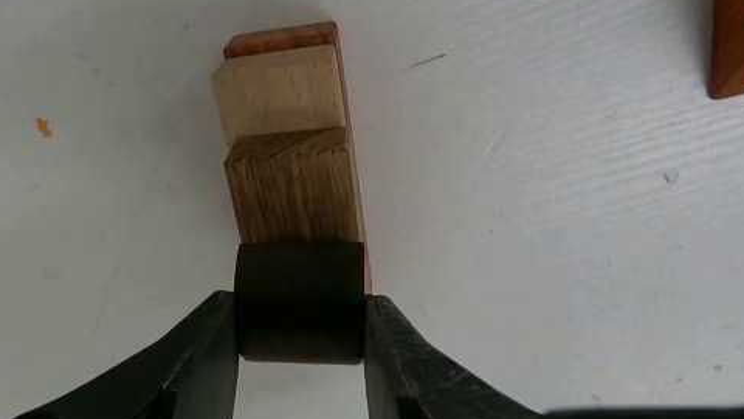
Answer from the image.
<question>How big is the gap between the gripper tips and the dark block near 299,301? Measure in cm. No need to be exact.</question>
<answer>1</answer>
